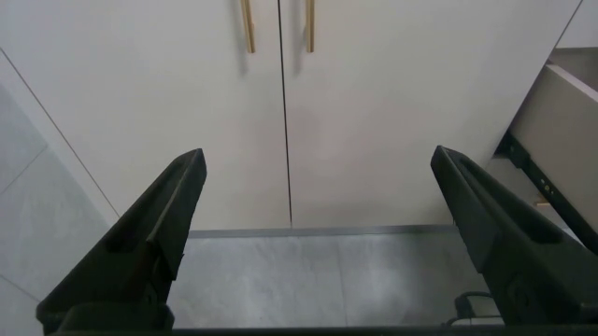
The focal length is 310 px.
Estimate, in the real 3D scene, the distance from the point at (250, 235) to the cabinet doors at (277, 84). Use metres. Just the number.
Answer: 0.549
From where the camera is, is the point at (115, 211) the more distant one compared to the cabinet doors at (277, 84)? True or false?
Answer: true
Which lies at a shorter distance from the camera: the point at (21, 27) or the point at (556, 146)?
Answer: point at (21, 27)
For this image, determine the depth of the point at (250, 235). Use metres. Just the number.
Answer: 0.915
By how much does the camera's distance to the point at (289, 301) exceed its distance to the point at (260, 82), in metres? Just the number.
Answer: 0.293
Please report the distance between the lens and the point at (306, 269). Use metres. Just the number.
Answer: 0.847
